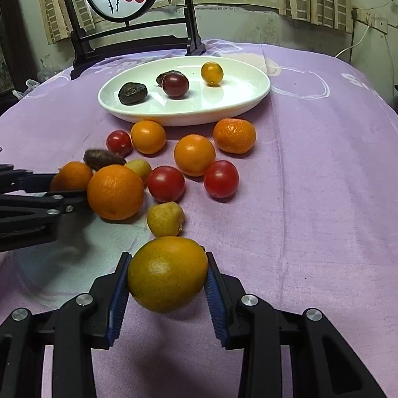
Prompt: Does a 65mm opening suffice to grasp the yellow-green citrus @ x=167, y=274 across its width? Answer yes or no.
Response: yes

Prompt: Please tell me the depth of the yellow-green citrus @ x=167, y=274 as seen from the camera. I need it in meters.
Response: About 0.092m from the camera.

